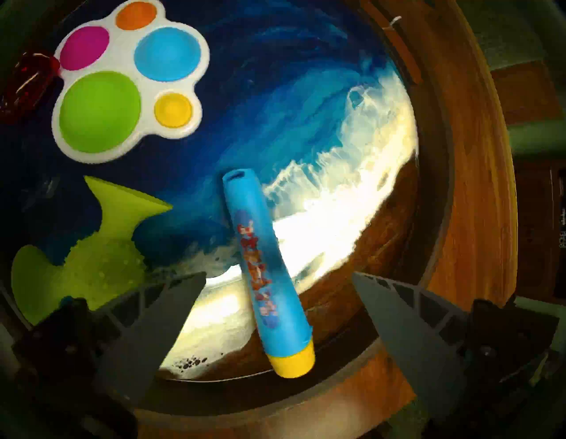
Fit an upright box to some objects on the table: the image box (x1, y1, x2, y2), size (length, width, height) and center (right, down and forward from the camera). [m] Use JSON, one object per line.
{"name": "blue tube", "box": [223, 169, 312, 357], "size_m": [0.129, 0.032, 0.038], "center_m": [-0.014, 0.028, 0.150]}

